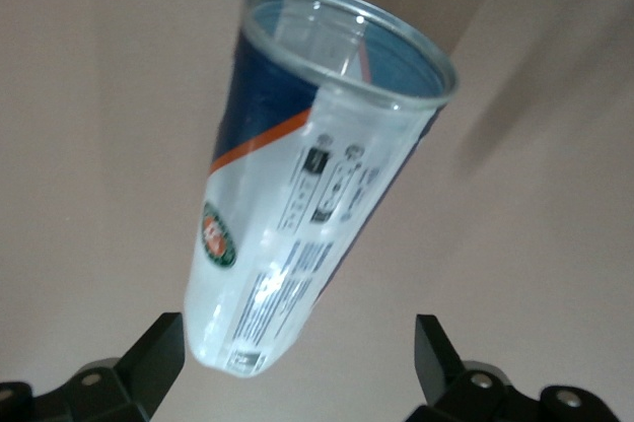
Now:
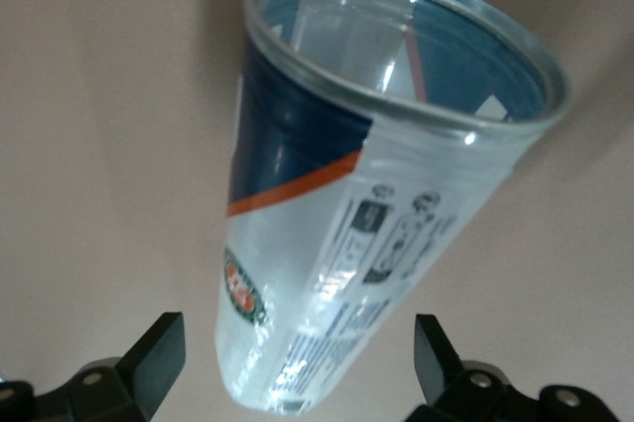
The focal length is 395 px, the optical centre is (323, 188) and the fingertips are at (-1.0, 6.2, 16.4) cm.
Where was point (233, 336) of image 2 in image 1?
[203, 287]
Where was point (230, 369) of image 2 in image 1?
[197, 326]
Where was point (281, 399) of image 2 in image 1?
[239, 350]
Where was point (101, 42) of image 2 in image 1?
[116, 33]
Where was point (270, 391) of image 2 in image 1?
[230, 341]
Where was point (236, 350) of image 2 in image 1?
[205, 302]
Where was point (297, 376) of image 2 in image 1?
[255, 323]
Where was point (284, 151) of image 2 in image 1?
[258, 110]
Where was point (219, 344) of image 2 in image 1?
[189, 302]
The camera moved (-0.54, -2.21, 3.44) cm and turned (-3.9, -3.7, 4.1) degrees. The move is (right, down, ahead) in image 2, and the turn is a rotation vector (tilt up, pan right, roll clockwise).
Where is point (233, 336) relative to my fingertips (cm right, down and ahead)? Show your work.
Same point in image 1: (203, 287)
Lens distortion: small
Corrected for the turn = (203, 287) rotated by (3.9, 3.7, -4.1) degrees = (238, 265)
Parallax in y = 265 - 336 = -71 px
Pixels from centre = 265 - 188 = 77 px
Depth = (focal length * move down - pixels from centre * move ahead) / parallax = (395 * (-2.21) - 77 * 3.44) / (-71) = (-872.95 - 264.88) / (-71) = -1137.83 / (-71) = 16.0 cm
Right of the camera = (x - centre x) * depth / focal length = (233 - 323) * 16.0 / 395 = -3.6 cm
Down from the camera = (y - centre y) * depth / focal length = (336 - 188) * 16.0 / 395 = 6.0 cm
From the fingertips = (right, down, depth) - fingertips = (-3.6, 6.0, 16.0) - (-1.0, 6.2, 16.4) = (-2.6, -0.2, -0.4) cm
Would closing now pinch that exact spot? maybe
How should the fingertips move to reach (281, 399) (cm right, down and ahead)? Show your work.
Same point in image 1: (239, 350)
Lens distortion: small
Corrected for the turn = (239, 350) rotated by (3.9, 3.7, -4.1) degrees = (277, 322)
Parallax in y = 322 - 399 = -77 px
Pixels from centre = 322 - 188 = 134 px
Depth = (focal length * move down - pixels from centre * move ahead) / parallax = (395 * (-2.21) - 134 * 3.44) / (-77) = (-872.95 - 460.96) / (-77) = -1333.91 / (-77) = 17.3 cm
Right of the camera ~ -1.9 cm
Down from the camera ~ 9.4 cm
From the fingertips = (right, down, depth) - fingertips = (-1.9, 9.4, 17.3) - (-1.0, 6.2, 16.4) = (-0.9, 3.2, 0.9) cm
Would closing now pinch that exact spot? no
